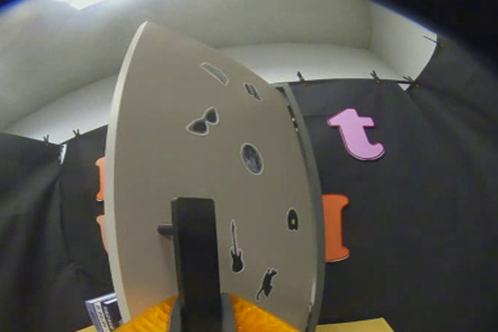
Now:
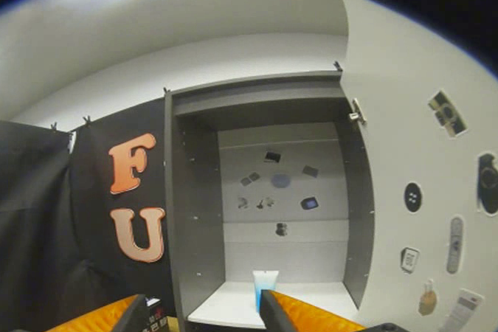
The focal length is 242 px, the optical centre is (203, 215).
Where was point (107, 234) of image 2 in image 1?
[93, 238]
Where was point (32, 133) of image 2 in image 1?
[26, 144]
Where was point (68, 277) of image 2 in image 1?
[58, 279]
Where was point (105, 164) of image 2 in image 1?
[92, 174]
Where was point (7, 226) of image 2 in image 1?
[3, 229]
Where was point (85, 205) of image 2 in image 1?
[74, 212]
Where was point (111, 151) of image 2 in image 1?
[98, 162]
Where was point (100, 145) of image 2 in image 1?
[88, 157]
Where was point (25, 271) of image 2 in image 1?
[18, 271]
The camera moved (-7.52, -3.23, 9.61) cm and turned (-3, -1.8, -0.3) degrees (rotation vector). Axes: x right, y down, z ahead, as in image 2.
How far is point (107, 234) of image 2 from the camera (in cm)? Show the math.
Same point in image 1: (93, 238)
Lens distortion: too large to triangulate
Depth ≈ 115.0 cm
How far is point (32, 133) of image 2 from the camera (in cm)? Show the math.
Same point in image 1: (26, 144)
Lens distortion: too large to triangulate
Depth ≈ 103.2 cm
